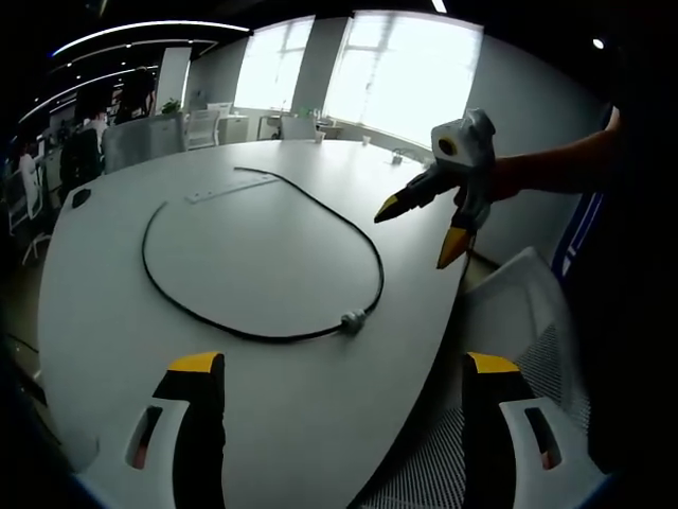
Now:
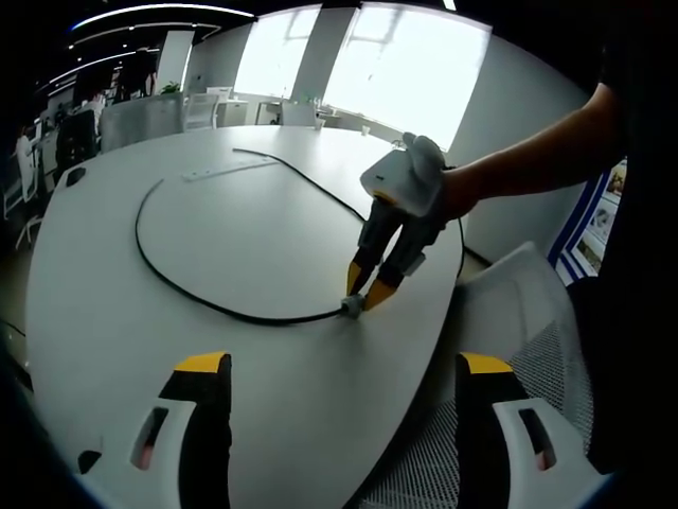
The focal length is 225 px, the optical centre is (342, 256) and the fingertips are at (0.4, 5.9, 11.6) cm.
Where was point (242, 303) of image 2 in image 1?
[244, 323]
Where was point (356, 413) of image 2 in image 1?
[356, 421]
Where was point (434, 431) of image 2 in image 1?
[436, 438]
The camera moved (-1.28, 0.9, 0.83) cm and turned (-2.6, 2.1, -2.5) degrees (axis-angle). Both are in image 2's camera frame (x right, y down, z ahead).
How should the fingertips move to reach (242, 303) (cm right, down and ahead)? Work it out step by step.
Match in image 1: (244, 323)
Lens distortion: small
Corrected for the turn = (244, 323) rotated by (2.6, -2.1, 2.5) degrees = (233, 309)
Shift in x = 233 - 242 = -9 px, too small to triangulate
Depth by eye ≈ 23.7 cm
Right of the camera ≈ -11.6 cm
Down from the camera ≈ 5.4 cm
Offset = (right, down, depth) - fingertips = (-11.6, 5.4, 23.7) - (0.4, 5.9, 11.6) = (-12.0, -0.5, 12.1) cm
Would the fingertips close on that exact spot? no
